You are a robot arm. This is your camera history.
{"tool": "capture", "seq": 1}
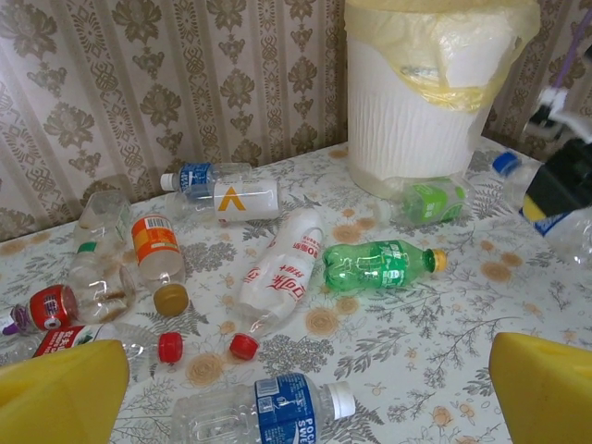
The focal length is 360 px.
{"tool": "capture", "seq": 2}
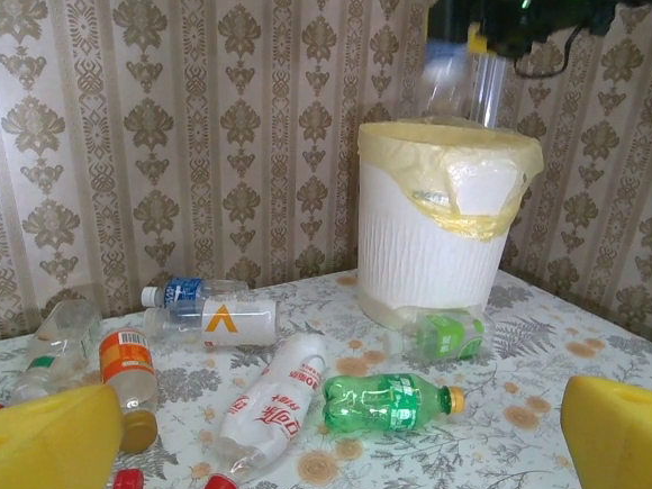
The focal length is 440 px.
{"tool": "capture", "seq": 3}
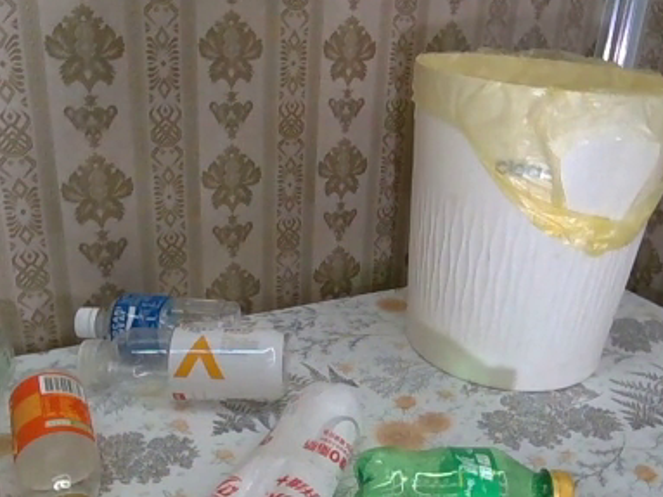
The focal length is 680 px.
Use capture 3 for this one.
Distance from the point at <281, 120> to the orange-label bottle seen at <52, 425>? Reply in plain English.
Around 407 mm.
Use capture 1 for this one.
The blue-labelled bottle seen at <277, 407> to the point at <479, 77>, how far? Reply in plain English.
Around 478 mm.
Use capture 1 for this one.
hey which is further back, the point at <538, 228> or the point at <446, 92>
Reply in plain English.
The farther one is the point at <446, 92>.
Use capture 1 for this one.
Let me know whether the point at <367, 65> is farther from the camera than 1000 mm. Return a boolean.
False
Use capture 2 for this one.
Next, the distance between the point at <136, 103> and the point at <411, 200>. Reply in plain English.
Around 409 mm.
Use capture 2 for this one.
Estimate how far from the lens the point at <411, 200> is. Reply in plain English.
594 mm.
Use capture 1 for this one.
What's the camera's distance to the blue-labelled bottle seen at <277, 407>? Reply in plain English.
Roughly 303 mm from the viewpoint.
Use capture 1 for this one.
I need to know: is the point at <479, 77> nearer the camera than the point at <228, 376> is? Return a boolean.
False
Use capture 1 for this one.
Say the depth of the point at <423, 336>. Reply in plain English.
Somewhere near 427 mm.
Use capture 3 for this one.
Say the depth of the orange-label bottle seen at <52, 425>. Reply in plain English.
Maybe 488 mm.
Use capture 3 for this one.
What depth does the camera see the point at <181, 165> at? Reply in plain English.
715 mm from the camera.
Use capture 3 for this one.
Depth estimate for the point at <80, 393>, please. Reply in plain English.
The camera is 539 mm from the point at <80, 393>.
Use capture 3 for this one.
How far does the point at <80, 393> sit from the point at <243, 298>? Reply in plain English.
Looks like 290 mm.
